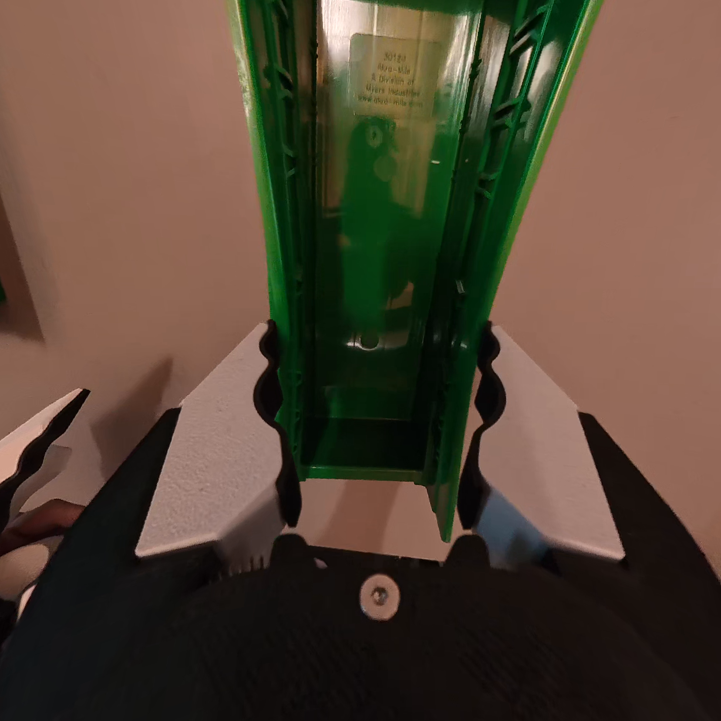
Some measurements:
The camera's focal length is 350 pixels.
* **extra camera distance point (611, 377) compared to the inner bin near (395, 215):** 4.4in
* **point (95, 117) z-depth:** 8.5in
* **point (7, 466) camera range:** 7.8in
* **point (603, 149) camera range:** 8.3in
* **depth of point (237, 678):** 1.7in
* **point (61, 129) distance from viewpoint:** 8.6in
